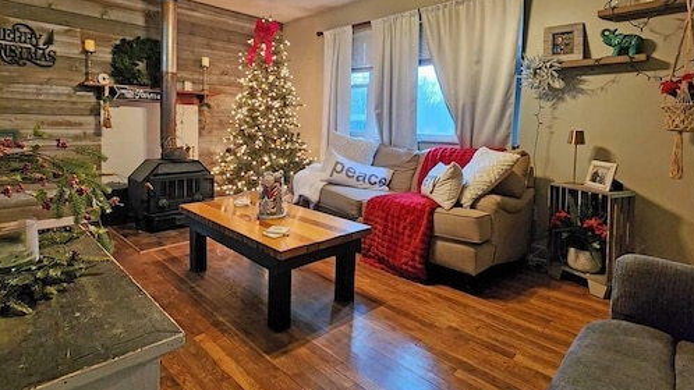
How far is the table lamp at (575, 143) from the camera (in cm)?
277.8
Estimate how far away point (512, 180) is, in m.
2.86
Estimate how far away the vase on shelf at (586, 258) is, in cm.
263.5
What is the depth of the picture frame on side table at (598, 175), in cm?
271.7
